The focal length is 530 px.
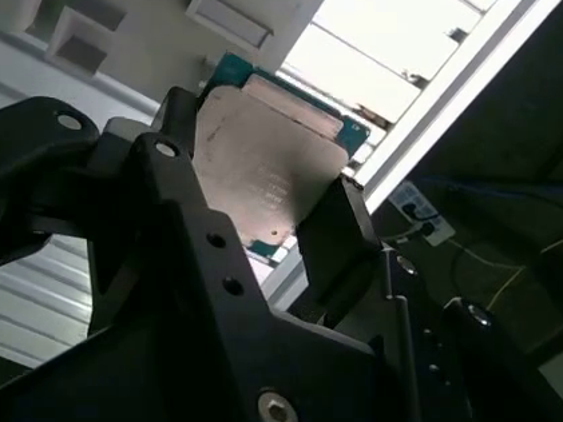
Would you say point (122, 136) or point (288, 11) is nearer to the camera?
point (122, 136)

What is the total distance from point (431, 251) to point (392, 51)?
1207 mm

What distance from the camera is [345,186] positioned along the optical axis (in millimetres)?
150

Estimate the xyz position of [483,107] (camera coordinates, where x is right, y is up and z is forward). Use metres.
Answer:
(0.465, 0.242, 1.269)

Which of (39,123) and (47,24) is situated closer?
(39,123)

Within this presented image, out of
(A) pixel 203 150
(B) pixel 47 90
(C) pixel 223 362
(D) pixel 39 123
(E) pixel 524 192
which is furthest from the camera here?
(E) pixel 524 192

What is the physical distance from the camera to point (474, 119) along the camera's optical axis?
1285 millimetres

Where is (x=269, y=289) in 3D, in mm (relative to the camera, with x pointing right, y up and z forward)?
(-12, -71, 493)

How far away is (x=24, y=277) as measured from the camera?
0.474 meters

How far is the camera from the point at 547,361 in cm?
176.5

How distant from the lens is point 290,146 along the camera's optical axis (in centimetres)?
14.4

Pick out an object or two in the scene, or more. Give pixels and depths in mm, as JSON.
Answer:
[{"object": "metal plate", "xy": [260, 175], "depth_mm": 149}]

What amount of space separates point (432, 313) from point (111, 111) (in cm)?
32.9

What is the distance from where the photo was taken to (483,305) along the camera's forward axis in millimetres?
1634

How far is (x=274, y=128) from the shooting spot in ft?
0.462

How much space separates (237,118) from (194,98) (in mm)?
14

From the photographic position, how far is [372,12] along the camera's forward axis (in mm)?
354

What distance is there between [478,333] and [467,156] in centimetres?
130.5
